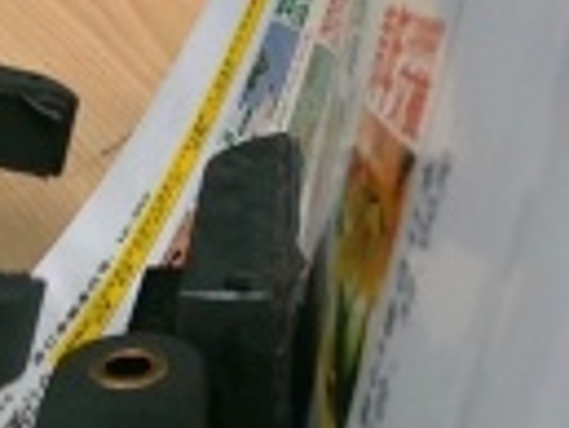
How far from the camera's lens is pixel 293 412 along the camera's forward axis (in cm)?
9.8

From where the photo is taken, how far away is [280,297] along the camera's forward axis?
0.093 meters

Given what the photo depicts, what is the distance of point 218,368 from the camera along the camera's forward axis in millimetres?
92

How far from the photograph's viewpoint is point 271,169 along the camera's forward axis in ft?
0.385

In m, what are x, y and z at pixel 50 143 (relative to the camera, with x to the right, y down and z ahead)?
(-0.055, -0.017, 0.228)

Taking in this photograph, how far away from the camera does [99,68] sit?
314 mm

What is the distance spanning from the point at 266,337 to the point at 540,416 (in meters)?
0.049

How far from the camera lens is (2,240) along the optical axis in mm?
274

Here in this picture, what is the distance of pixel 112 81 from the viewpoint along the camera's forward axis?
1.010ft

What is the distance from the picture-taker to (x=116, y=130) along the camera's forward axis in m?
0.293

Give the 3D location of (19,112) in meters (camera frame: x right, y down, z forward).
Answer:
(-0.061, -0.024, 0.222)

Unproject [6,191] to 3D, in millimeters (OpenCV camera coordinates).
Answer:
(-82, -7, 286)

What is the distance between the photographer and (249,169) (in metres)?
0.118
